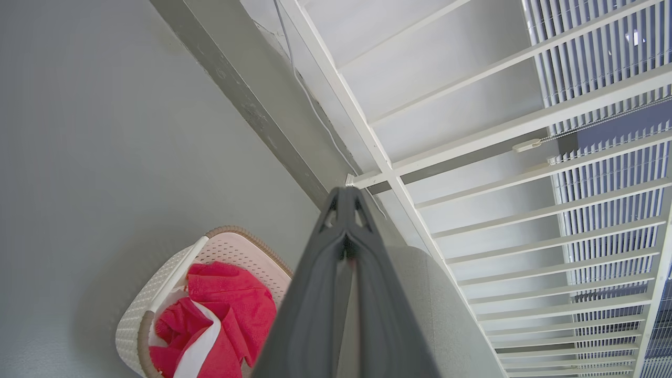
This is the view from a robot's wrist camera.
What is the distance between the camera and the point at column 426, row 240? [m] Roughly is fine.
approximately 1.09 m
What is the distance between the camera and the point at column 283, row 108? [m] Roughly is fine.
approximately 0.78 m
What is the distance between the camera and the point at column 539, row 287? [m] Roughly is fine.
approximately 1.21 m
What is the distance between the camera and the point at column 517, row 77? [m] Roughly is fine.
approximately 0.89 m
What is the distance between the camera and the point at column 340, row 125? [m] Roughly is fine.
approximately 1.10 m
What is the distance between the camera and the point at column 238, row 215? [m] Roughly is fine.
approximately 0.61 m
